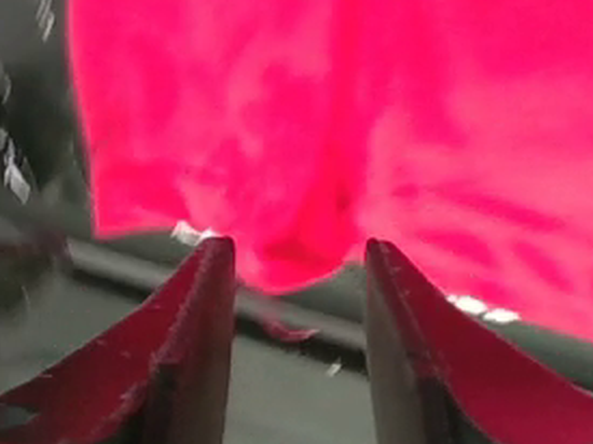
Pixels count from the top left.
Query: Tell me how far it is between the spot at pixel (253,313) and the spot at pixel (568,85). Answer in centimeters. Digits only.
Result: 15.8
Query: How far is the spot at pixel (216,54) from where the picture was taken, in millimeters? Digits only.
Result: 230
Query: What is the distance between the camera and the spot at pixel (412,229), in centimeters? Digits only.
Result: 22.6
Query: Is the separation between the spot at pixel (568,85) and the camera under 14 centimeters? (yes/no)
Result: no
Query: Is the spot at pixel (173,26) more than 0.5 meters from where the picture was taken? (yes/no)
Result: no
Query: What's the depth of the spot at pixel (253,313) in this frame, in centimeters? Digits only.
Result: 31.1
